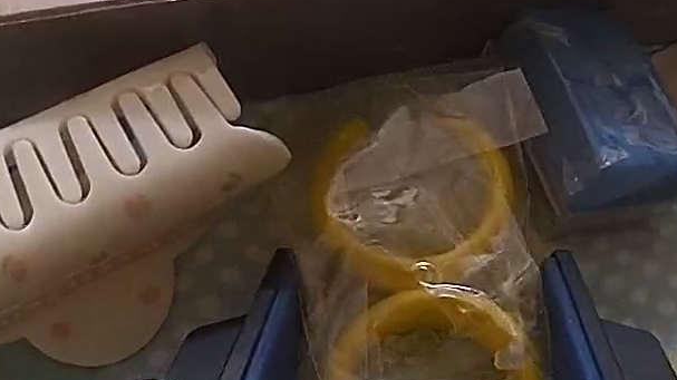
To spot the small blue box at (602, 123) near the beginning of an edge-to-edge sweep of the photo, should the sweep begin at the right or left edge?
=> Right.
To centre the small blue box at (602, 123) by extending the frame, which side should I extend, left or right?
=> Right.
